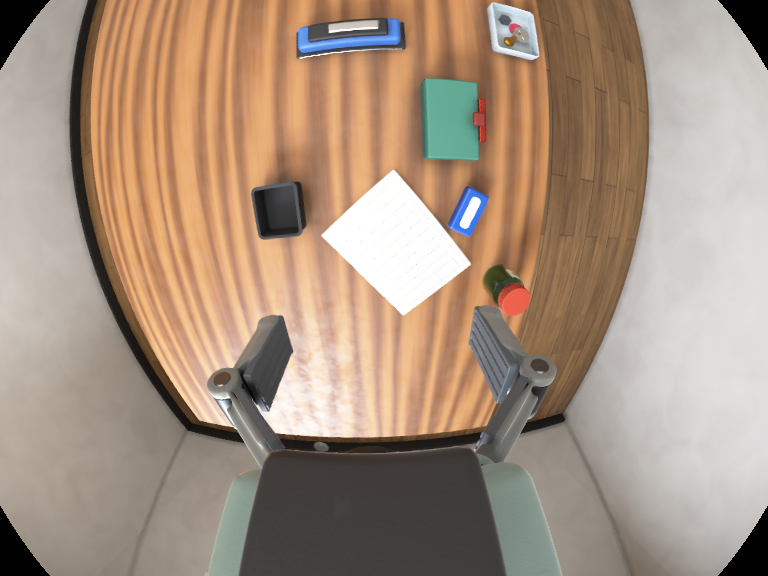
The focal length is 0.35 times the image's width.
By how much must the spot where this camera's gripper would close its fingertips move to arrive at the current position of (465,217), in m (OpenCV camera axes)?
(0.149, -0.148, 0.316)

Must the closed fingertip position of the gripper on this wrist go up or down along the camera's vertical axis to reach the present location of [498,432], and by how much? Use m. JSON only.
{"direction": "down", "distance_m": 0.021}

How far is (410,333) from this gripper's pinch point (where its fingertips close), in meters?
0.472

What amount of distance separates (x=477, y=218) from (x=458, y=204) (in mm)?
43

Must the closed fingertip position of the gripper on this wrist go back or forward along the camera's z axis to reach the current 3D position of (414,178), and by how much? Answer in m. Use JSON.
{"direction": "forward", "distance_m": 0.306}

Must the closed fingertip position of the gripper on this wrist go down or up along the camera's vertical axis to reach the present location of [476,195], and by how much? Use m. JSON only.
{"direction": "up", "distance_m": 0.185}

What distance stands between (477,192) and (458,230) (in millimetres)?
78

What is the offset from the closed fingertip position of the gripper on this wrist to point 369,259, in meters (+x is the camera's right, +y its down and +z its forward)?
(-0.025, -0.076, 0.372)

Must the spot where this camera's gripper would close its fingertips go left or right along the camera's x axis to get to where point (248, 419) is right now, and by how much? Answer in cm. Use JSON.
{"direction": "left", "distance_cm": 4.2}

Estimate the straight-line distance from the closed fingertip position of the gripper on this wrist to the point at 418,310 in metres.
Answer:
0.440

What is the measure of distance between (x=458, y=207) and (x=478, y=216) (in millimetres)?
41

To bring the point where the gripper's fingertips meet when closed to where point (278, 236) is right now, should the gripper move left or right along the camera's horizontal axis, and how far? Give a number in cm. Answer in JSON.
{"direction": "left", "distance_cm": 18.4}

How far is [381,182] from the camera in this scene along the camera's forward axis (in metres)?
0.440

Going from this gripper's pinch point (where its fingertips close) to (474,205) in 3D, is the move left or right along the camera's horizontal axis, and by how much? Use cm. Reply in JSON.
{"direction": "right", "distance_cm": 16.4}

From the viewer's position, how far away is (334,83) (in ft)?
1.169

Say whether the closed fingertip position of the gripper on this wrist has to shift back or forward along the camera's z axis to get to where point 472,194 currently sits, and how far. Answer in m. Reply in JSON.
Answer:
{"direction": "forward", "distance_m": 0.297}

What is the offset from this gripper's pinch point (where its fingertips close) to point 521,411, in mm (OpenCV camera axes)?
(50, 21, -58)

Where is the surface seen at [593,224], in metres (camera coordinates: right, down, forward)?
(1.246, -0.378, 1.208)

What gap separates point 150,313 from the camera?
0.563 m

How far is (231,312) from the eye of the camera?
0.562m
